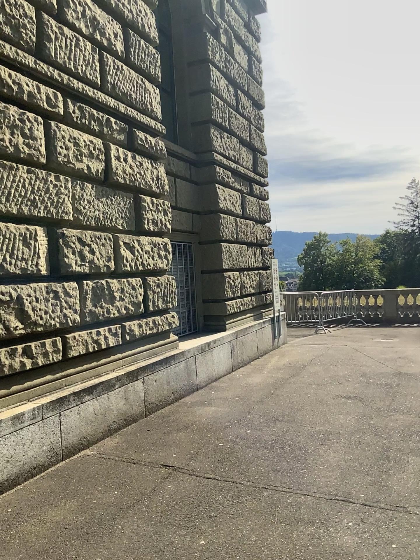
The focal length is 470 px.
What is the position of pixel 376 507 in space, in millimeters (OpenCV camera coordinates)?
(1101, 1539, 3070)

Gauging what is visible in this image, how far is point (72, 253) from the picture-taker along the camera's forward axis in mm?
4551

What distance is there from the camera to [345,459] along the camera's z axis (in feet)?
12.5

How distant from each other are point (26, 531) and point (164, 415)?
7.19ft

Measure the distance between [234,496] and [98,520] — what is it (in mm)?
930

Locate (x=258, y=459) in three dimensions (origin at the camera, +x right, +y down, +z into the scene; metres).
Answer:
(0.41, 1.53, 3.85)

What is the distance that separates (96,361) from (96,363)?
0.09 feet

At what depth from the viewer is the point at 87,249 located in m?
4.76

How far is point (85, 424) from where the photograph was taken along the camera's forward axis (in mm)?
4266

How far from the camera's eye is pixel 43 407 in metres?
3.92

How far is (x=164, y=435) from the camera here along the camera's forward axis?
4445 millimetres

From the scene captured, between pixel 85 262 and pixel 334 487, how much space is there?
3040 millimetres

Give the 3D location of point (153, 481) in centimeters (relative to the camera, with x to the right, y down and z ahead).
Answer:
(-42, 157, 353)

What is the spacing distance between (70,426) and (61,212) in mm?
1968

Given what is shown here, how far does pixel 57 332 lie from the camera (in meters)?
4.25

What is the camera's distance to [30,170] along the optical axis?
4090 millimetres

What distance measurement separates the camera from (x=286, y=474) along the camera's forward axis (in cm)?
357
